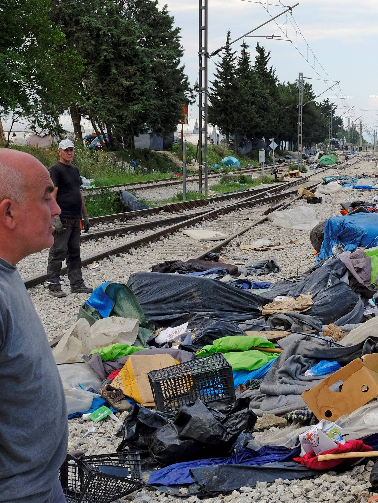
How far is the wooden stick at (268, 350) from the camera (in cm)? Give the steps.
Edges: (251, 347), (282, 351)
Actual size across the view ≈ 30.9 cm
Size in the image = √((282 - 251)² + (351 - 347)²) = 31 px
Focal length ≈ 610 px
Depth = focal length × actual size / size in the image = 610 × 30.9 / 31 = 608.0 cm
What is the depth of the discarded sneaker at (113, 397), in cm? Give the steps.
Edges: (104, 386), (130, 410)
Actual size across the view ≈ 31.6 cm
Size in the image = √((130 - 104)² + (410 - 386)²) = 35 px
Depth = focal length × actual size / size in the image = 610 × 31.6 / 35 = 550.7 cm
